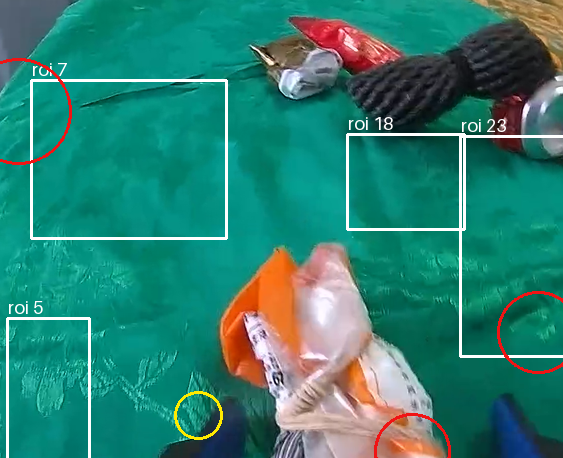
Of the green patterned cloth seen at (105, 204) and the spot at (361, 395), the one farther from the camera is the green patterned cloth seen at (105, 204).
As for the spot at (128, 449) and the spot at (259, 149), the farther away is the spot at (259, 149).
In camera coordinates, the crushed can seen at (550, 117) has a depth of 20.5 cm.
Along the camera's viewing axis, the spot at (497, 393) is 11.4 cm out.
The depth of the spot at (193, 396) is 12.1 cm.
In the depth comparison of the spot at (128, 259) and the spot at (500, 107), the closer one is the spot at (128, 259).
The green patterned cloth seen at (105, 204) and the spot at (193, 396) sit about 11.7 cm from each other.
